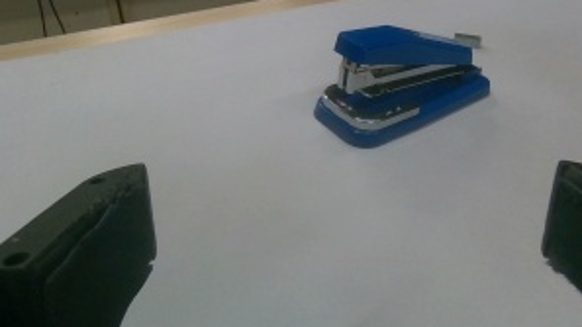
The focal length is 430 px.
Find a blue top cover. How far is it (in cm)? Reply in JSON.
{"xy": [385, 44], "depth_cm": 25.0}
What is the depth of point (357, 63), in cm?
24.4
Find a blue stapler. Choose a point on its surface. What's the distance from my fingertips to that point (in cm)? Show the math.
Where the fingertips would meet: at (344, 177), depth ≈ 11.2 cm
Blue stapler: at (410, 79), depth ≈ 28.0 cm
Ahead = object depth - fingertip depth = 28.0 - 11.2 = 16.8 cm
Right of the fingertips ≈ 6.0 cm
Down from the fingertips ≈ -5.5 cm
Straight-line distance = sqrt(ahead^2 + right^2 + down^2) = sqrt(16.8^2 + 6.0^2 + (-5.5)^2) = 18.7 cm
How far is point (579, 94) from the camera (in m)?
0.325
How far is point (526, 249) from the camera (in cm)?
20.0
